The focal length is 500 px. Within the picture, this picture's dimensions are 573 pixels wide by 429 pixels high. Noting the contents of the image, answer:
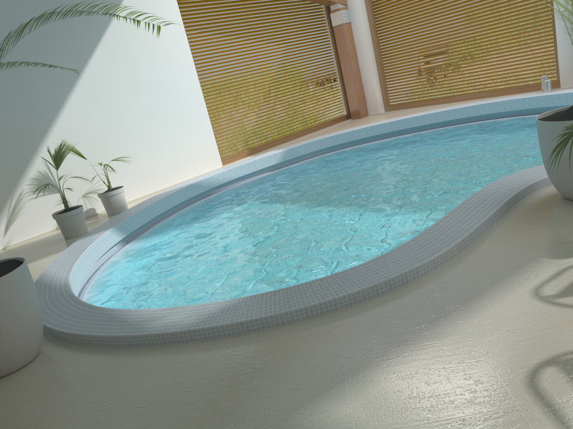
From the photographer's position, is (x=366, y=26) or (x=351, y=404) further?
(x=366, y=26)

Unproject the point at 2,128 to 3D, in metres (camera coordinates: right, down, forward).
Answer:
(-4.03, -1.22, 7.03)

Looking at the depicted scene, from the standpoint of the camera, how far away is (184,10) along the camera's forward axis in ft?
30.9

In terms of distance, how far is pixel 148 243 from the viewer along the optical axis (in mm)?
6553

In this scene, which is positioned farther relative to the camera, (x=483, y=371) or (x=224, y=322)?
(x=224, y=322)

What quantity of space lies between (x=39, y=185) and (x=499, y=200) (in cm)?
639

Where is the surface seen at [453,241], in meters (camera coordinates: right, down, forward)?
(1.14, 0.18, 3.37)

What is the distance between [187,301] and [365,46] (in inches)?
350

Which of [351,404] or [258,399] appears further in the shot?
[258,399]

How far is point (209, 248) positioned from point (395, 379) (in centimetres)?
374

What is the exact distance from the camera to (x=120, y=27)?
26.7 feet

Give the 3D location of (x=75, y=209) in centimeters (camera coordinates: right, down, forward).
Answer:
(-287, -7, 677)

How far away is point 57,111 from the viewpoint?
752 cm

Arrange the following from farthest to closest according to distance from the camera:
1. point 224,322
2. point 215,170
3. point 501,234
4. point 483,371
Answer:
point 215,170
point 501,234
point 224,322
point 483,371

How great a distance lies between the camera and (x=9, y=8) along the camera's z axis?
703 cm

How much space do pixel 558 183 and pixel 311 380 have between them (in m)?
2.58

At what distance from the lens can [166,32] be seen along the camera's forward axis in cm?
869

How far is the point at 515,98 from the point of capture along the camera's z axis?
8.72 metres

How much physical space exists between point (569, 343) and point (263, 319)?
1593 millimetres

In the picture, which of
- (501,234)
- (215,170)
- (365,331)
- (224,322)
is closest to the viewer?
(365,331)

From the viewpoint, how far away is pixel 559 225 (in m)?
3.39

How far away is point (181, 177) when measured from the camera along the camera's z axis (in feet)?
29.5

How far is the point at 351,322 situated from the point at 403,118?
754 centimetres
